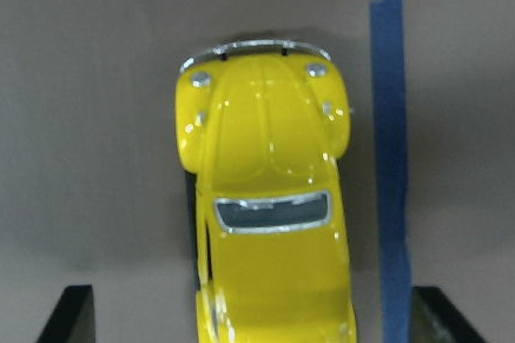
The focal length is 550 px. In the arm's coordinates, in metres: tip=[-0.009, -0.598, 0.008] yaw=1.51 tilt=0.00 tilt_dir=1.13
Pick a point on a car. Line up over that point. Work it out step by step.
Car: pixel (262, 103)
Spot straight below the gripper: (248, 301)
Gap right in the image ~ 0.003 m
Gap up in the image ~ 0.059 m
Image right, in the arm's axes = (cos(yaw), sin(yaw)) = (cos(1.51), sin(1.51)) = (0.061, 0.998)
Image up, in the arm's axes = (-sin(yaw), cos(yaw)) = (-0.998, 0.061)
Move = gap right * image right + gap up * image up = 0.003 * (0.061, 0.998) + 0.059 * (-0.998, 0.061) = (-0.059, 0.007) m
New position = tip + move = (-0.009, -0.598) + (-0.059, 0.007) = (-0.068, -0.591) m
Distance to move = sqrt((-0.059)**2 + 0.007**2) = 0.059 m
Lined up already (within 0.02 m)? 0.059 >= 0.02, so no
